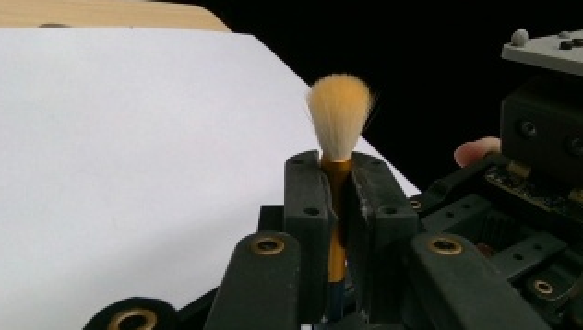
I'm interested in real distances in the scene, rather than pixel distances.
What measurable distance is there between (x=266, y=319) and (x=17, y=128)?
29.1 cm

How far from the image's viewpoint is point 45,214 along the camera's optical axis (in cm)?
24.4

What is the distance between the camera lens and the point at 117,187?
28.3cm

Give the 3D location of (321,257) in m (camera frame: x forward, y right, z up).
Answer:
(0.083, 0.006, -0.019)

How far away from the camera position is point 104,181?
0.922ft

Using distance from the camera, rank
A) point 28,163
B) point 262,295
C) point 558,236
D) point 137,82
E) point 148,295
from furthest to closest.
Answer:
point 137,82
point 28,163
point 148,295
point 558,236
point 262,295

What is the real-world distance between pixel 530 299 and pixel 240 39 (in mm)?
502

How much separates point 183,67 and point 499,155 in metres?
0.341

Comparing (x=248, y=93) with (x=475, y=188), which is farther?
(x=248, y=93)

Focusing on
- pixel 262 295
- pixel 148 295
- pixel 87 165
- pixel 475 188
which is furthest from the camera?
pixel 87 165

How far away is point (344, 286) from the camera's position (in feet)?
0.364

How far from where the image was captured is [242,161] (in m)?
0.369

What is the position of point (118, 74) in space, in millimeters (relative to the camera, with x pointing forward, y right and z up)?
(372, -156, 81)

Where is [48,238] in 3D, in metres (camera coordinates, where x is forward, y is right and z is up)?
(0.234, -0.140, -0.043)

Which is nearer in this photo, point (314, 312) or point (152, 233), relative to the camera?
point (314, 312)

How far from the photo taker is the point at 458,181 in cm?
17.0

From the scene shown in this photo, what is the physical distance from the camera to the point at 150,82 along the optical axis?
388mm

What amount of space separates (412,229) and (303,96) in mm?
454

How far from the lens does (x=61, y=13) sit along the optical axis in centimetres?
43.3

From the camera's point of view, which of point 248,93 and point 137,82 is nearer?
point 137,82

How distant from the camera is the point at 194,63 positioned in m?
0.449

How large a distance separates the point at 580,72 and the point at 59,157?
0.295 meters

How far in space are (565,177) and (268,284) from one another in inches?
5.33
